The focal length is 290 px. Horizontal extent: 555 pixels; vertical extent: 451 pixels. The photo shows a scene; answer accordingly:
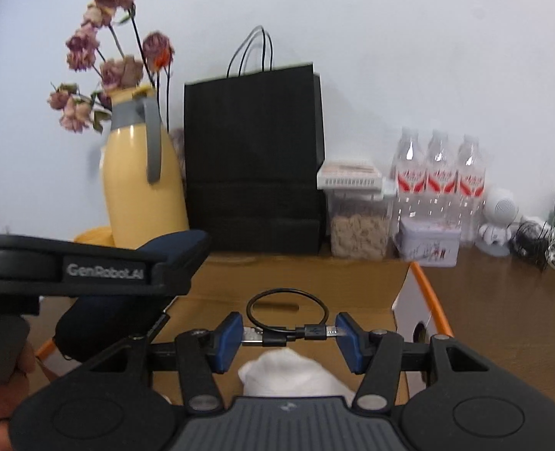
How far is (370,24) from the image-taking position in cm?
44.4

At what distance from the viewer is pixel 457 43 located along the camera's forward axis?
1.324 feet

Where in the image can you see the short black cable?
(287, 320)

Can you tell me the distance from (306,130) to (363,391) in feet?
1.41

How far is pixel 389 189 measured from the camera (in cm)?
41.2

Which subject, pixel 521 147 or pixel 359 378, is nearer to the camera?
pixel 359 378

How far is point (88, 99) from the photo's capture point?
467 mm

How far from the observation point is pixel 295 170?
467 mm

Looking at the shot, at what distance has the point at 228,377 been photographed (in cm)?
24.4

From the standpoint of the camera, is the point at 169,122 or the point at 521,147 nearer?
the point at 521,147

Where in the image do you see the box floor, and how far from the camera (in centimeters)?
[328,282], 32.3 centimeters

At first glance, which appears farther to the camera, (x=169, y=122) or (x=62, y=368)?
(x=169, y=122)

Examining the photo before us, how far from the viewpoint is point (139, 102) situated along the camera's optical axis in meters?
0.38

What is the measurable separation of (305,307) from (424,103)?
445mm

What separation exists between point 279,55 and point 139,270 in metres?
0.55

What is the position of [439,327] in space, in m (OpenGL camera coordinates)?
(0.128, -0.078, -0.189)

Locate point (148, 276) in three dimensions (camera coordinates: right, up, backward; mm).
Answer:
(-57, -22, -116)

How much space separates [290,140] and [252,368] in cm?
34.9

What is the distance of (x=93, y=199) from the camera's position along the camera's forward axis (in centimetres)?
76.0
